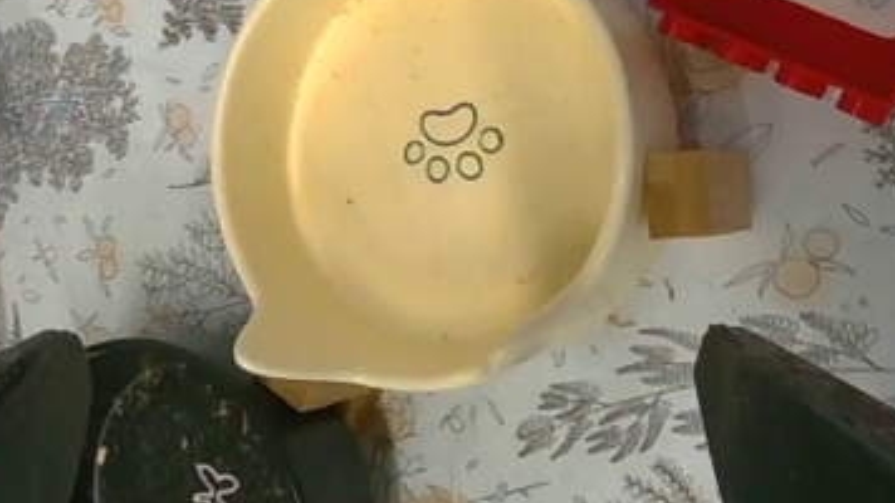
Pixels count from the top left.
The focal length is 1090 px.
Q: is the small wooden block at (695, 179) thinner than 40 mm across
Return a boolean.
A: true
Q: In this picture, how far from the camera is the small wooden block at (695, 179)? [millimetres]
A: about 253 mm
